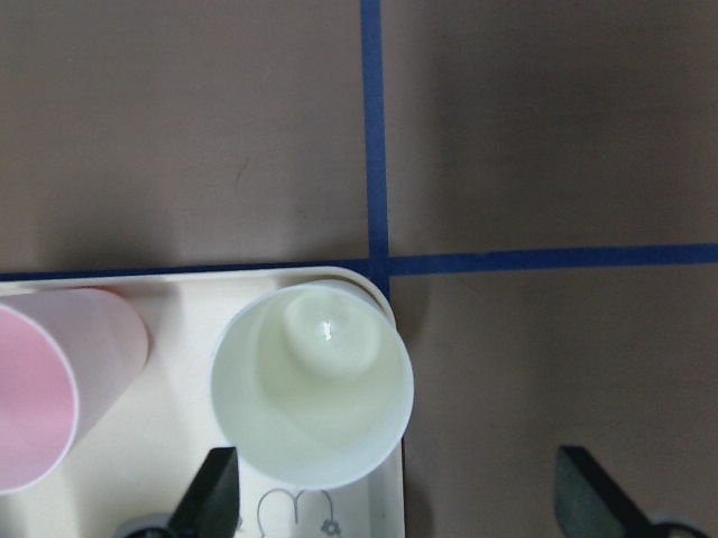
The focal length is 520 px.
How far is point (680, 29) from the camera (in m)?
0.23
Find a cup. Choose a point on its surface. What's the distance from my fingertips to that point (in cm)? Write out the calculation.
Where the fingertips would meet: pixel (402, 457), depth ≈ 16.0 cm
Cup: pixel (312, 378), depth ≈ 24.4 cm
Ahead = object depth - fingertip depth = 24.4 - 16.0 = 8.4 cm
Right of the fingertips ≈ -3.6 cm
Down from the fingertips ≈ -0.7 cm
Total distance = √(ahead² + right² + down²) = √(8.4² + (-3.6)² + (-0.7)²) = 9.2 cm
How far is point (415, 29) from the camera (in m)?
0.24
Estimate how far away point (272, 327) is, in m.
0.24
